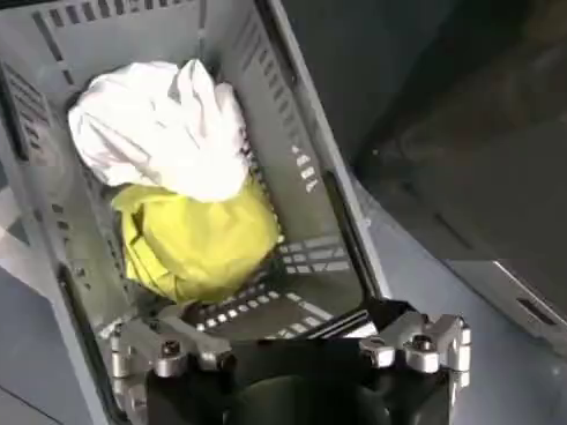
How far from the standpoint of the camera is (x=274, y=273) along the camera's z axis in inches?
20.12

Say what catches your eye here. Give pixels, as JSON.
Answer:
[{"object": "basket", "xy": [333, 221]}]

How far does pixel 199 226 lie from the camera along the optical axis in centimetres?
43.6

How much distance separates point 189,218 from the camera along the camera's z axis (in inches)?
17.12

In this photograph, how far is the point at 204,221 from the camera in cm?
43.9

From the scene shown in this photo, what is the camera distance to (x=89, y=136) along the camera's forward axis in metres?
0.415
